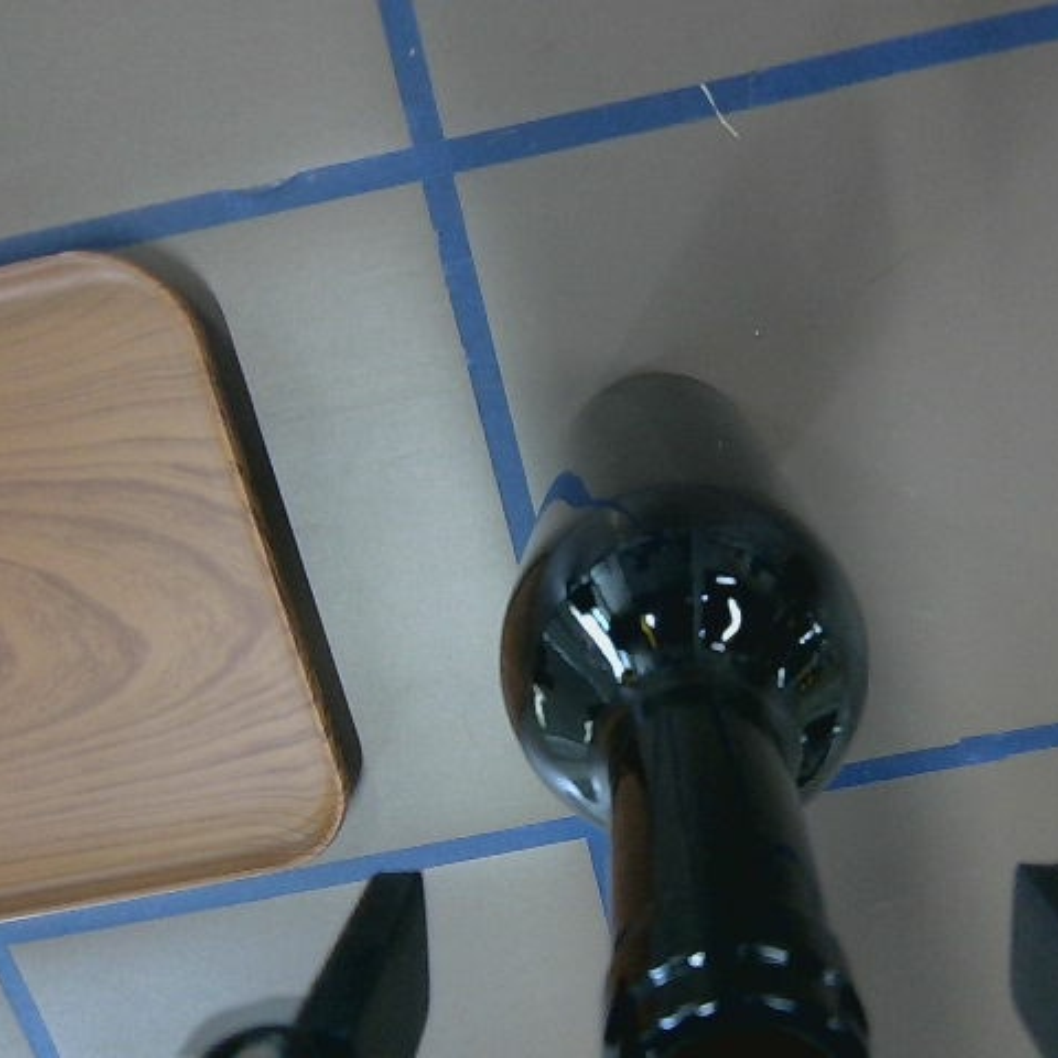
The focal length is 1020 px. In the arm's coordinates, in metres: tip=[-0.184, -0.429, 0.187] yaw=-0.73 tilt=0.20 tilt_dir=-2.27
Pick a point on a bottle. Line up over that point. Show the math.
Bottle: at (684, 662)
Going straight down, the gripper lands at: (666, 529)
Error right in the image ~ -0.004 m
Error up in the image ~ 0.030 m (measured parallel to the ground, though from here the point appears below the landing spot)
Image right, in the arm's axes = (cos(yaw), sin(yaw)) = (cos(-0.73), sin(-0.73)) = (0.745, -0.667)
Image up, in the arm's axes = (-sin(yaw), cos(yaw)) = (0.667, 0.745)
Move = error right * image right + error up * image up = -0.004 * (0.745, -0.667) + 0.030 * (0.667, 0.745) = (0.017, 0.025) m
Goal = tip + move = (-0.184, -0.429) + (0.017, 0.025) = (-0.167, -0.404) m
Distance to move = sqrt(0.017**2 + 0.025**2) = 0.030 m
Lined up to begin with (within 0.02 m)? 0.030 >= 0.02, so no
